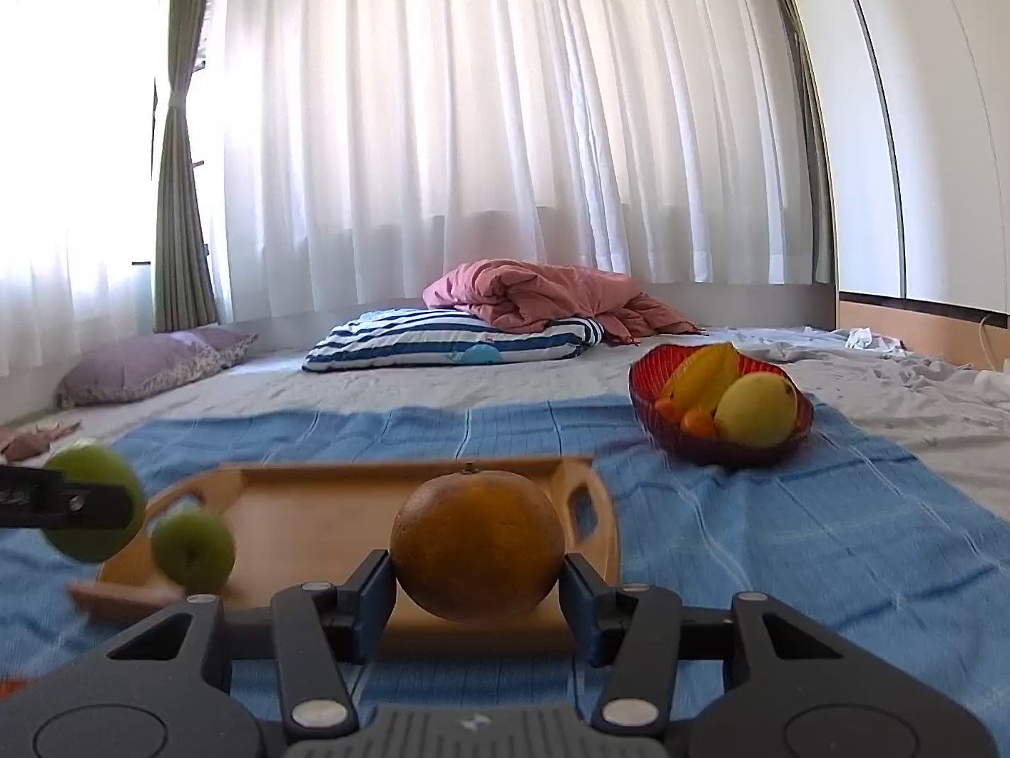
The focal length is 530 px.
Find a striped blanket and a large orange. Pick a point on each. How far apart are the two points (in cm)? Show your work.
Striped blanket: at (456, 342), depth ≈ 117.2 cm
Large orange: at (477, 546), depth ≈ 12.3 cm
Offset in the image plane ≈ 22.9 cm
Depth offset = 117.2 - 12.3 = 104.9 cm
Total distance = √(offset in the image plane² + depth offset²) = √(22.9² + 104.9²) = 107.4 cm
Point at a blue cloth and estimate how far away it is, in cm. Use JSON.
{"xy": [805, 535], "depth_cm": 33.1}
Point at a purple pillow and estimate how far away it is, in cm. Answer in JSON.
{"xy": [149, 367], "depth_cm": 123.7}
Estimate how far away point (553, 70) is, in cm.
145.1
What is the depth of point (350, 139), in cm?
154.4
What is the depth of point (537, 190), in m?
1.600
